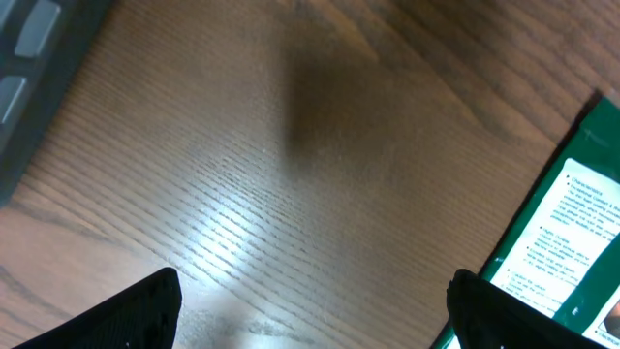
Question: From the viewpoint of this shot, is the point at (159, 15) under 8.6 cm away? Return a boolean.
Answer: false

